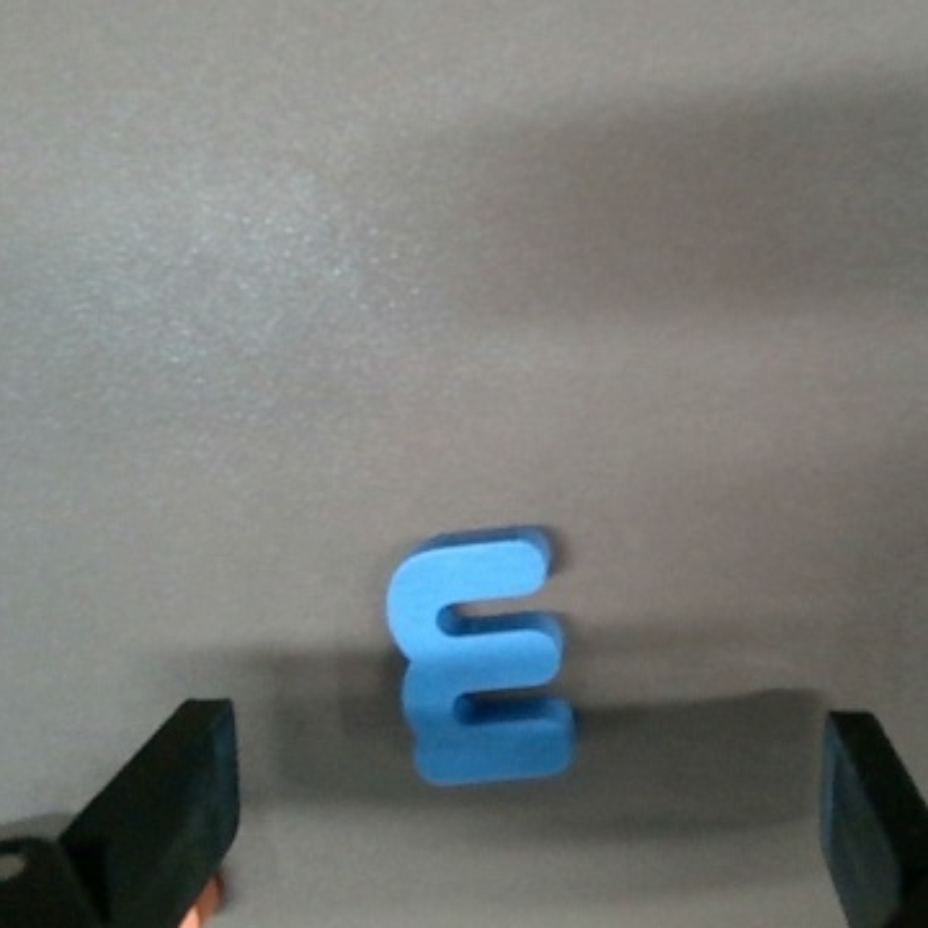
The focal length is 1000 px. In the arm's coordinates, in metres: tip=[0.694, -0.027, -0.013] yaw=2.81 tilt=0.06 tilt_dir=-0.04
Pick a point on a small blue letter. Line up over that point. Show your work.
Small blue letter: pixel (473, 741)
Where the gripper would land: (530, 757)
Error right in the picture ≈ -0.006 m
Error up in the picture ≈ 0.009 m
Picture right, in the arm's axes = (cos(yaw), sin(yaw)) = (cos(2.81), sin(2.81)) = (-0.946, 0.326)
Picture up, in the arm's axes = (-sin(yaw), cos(yaw)) = (-0.326, -0.946)
Move = error right × picture right + error up × picture up = -0.006 × (-0.946, 0.326) + 0.009 × (-0.326, -0.946) = (0.003, -0.010) m
New position = tip + move = (0.694, -0.027) + (0.003, -0.010) = (0.697, -0.037) m
Distance to move = √(0.003² + (-0.010)²) = 0.010 m
Lined up before moving (within 0.02 m)? 0.010 < 0.02, so yes
